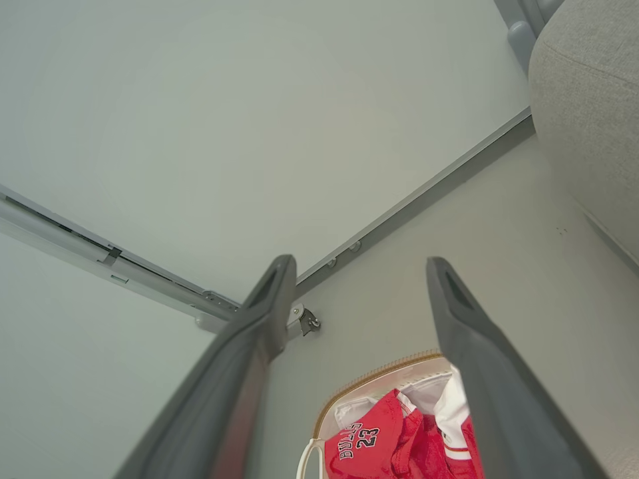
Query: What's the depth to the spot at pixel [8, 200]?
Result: 731 millimetres
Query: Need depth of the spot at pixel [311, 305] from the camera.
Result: 973 millimetres
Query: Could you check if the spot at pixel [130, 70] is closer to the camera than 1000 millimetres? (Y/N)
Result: Y
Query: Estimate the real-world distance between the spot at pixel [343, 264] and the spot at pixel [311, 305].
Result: 156 millimetres
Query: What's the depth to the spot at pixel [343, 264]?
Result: 958 millimetres
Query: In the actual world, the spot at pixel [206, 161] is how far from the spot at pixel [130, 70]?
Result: 203 millimetres
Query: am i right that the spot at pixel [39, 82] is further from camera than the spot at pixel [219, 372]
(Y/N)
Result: Y
